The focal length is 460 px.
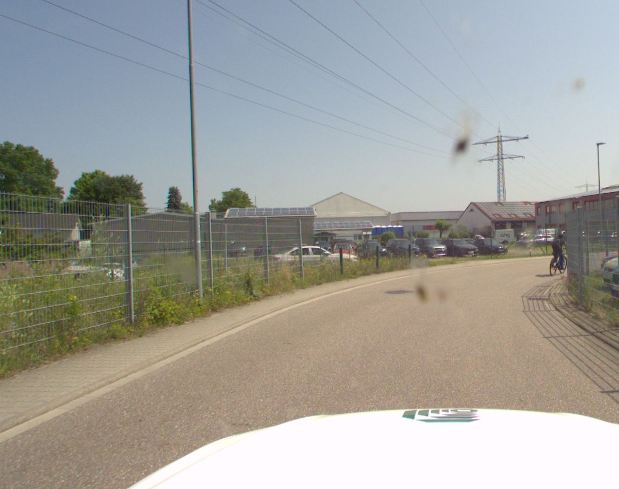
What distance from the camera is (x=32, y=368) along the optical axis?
21.4 feet

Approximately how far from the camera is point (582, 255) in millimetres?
8494

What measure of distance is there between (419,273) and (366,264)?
7.24 feet

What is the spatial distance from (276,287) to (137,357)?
683 centimetres

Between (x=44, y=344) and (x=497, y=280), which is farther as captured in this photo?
(x=497, y=280)

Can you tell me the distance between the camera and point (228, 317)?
9712mm

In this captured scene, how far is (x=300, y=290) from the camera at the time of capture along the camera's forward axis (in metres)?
14.0

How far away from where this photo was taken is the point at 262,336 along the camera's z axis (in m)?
7.79

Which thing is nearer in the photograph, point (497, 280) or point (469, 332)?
point (469, 332)

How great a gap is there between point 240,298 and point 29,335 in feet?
18.3

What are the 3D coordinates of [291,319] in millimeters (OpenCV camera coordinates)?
(-260, 1417, 9302)

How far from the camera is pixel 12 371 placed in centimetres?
632

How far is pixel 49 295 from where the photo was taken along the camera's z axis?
779cm

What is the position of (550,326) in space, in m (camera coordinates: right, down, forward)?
(4.01, 1.38, 7.00)

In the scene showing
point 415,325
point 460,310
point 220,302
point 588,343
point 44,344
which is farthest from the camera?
point 220,302

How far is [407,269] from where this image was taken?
65.4 feet

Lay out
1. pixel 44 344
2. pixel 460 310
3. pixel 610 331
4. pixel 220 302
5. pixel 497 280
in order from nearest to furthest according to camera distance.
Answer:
pixel 610 331 < pixel 44 344 < pixel 460 310 < pixel 220 302 < pixel 497 280

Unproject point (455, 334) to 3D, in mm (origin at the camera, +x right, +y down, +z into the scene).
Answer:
(2283, 1413, 6922)

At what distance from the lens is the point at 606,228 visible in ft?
22.3

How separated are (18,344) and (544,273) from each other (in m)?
16.3

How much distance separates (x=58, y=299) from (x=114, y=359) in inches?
75.6

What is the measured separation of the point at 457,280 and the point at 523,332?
9001 millimetres

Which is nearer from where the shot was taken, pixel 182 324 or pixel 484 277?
pixel 182 324
